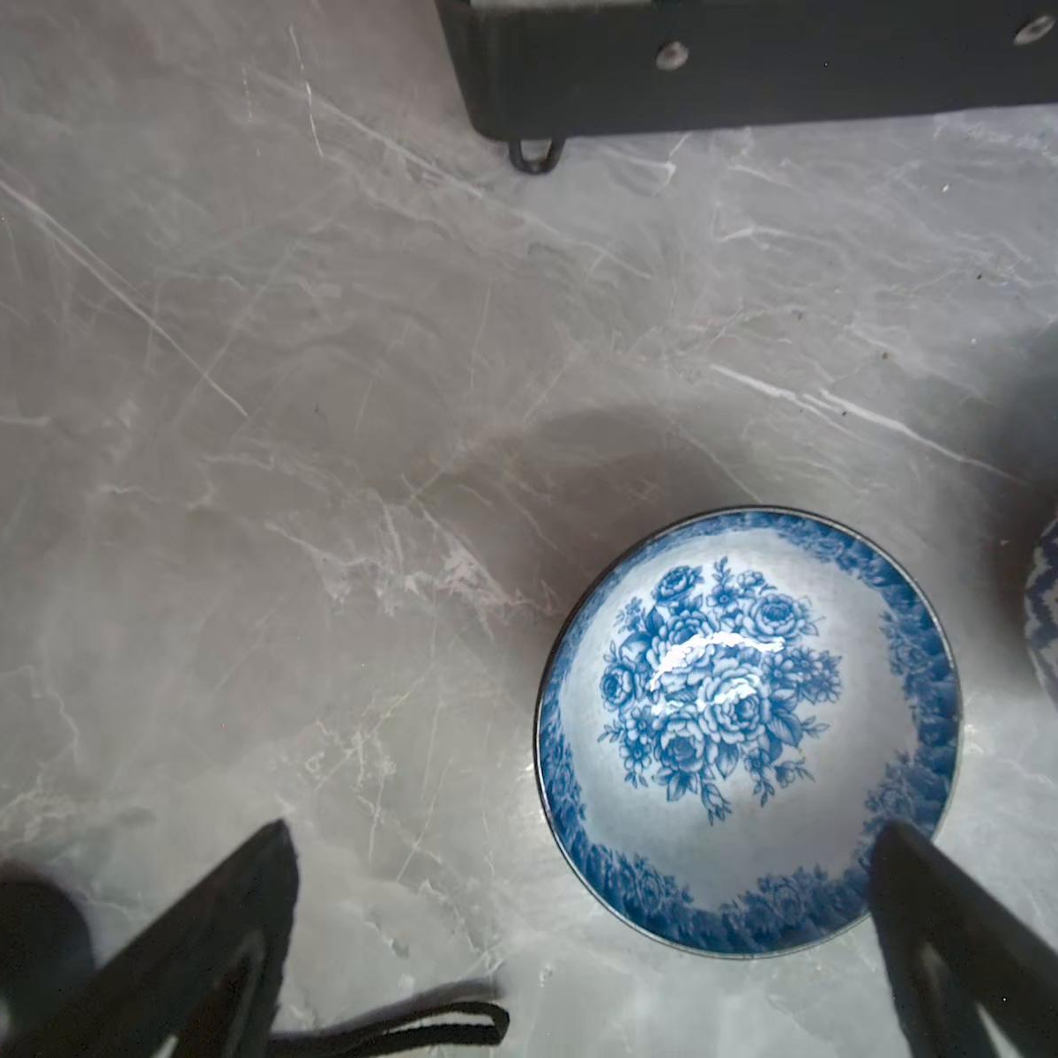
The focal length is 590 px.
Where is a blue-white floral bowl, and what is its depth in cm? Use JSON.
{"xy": [752, 696], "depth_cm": 20.8}
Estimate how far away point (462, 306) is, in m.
0.207
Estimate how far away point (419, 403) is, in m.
0.208
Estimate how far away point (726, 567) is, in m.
0.196
